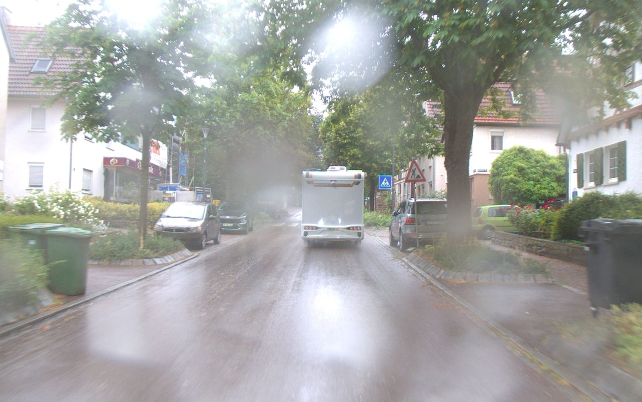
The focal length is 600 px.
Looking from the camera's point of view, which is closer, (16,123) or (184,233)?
(184,233)

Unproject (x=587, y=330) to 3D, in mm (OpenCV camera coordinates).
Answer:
(2866, 1326, 6359)

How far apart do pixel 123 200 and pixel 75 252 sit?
27341mm

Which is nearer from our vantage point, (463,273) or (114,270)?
(463,273)

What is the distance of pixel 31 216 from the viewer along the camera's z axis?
1898 cm

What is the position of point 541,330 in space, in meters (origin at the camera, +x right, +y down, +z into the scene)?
(2.73, 1.53, 7.34)

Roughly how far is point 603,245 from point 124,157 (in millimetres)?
33942

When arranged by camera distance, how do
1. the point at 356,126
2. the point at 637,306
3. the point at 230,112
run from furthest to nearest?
the point at 356,126 → the point at 230,112 → the point at 637,306

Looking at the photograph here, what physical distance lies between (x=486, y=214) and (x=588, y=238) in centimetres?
1850

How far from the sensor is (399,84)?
2060 centimetres

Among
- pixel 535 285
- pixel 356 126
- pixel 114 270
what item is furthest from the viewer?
pixel 356 126

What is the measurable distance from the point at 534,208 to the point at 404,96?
7496 millimetres

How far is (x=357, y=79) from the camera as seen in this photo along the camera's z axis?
1999 centimetres

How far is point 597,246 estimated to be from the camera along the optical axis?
781 centimetres

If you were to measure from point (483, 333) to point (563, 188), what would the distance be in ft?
78.0

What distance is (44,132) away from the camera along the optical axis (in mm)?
29811

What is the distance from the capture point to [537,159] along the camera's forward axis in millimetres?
29096

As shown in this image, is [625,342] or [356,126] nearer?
[625,342]

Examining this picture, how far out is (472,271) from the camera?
12.5 m

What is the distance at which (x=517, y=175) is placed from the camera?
93.3 ft

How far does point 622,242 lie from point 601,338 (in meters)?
2.00

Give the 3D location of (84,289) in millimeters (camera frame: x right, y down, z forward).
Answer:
(-3959, 1415, 10180)

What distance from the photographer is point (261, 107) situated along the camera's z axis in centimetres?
3177
